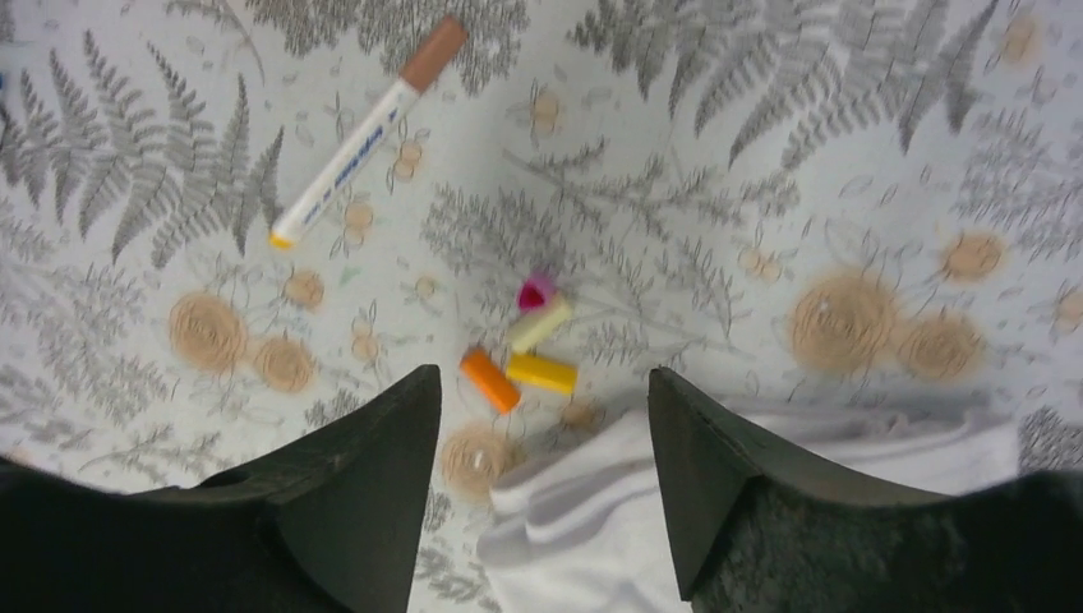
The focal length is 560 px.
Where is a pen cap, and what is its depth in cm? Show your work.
Position in the image: (489, 378)
Opposite edges: (467, 354), (512, 406)
Span in pixels = sqrt((512 - 467)^2 + (406 - 354)^2) = 69 px
True span: about 3.1 cm
Distance = focal length * true span / span in pixels = 560 * 3.1 / 69 = 25.2 cm
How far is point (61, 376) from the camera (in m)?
0.279
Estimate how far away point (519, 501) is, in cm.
23.4
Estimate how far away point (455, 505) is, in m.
0.270
